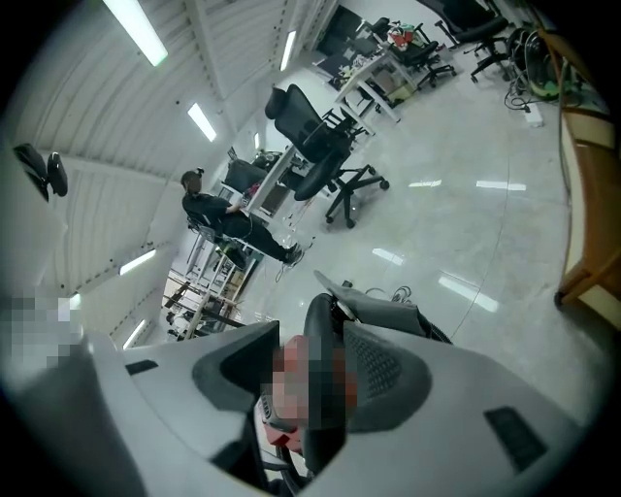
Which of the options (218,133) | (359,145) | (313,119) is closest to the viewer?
(313,119)

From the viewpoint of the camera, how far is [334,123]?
2118mm

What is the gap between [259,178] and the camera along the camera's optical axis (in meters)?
1.347

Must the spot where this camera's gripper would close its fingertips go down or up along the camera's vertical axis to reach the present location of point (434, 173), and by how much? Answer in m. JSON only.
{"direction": "up", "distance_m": 0.503}

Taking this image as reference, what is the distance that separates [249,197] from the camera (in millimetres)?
1353

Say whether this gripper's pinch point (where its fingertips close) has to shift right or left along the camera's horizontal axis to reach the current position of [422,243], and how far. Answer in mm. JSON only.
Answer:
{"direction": "right", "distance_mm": 506}

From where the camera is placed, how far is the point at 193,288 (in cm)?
364.8

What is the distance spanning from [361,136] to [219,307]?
5106 millimetres

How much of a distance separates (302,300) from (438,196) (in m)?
1.170

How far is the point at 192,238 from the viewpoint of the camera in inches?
161.45

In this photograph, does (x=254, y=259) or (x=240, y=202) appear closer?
(x=240, y=202)

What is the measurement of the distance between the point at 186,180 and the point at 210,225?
0.520 meters

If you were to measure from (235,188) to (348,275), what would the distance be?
137.5 centimetres

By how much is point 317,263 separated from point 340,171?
2.660ft

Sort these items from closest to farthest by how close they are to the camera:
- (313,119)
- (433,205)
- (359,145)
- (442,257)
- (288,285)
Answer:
(442,257) < (433,205) < (313,119) < (288,285) < (359,145)

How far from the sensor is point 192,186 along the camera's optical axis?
110.6 cm

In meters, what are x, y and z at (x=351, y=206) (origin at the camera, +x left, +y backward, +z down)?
(-0.377, -1.253, -0.420)

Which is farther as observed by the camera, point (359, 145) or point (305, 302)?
point (359, 145)

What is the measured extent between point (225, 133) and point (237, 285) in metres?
4.248

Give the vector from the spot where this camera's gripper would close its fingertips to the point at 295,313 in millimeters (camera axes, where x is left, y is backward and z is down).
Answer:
(114, -1096, 458)

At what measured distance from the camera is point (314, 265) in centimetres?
132.0

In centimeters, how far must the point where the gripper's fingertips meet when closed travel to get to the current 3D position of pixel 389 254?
71.8

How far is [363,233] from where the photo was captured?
948mm

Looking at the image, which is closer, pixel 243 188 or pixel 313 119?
pixel 313 119

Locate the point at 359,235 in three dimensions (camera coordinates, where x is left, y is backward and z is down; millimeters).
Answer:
(-343, -977, -123)

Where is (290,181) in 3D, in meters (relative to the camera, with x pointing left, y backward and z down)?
(0.177, -1.287, -0.675)

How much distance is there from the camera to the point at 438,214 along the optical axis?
0.533 metres
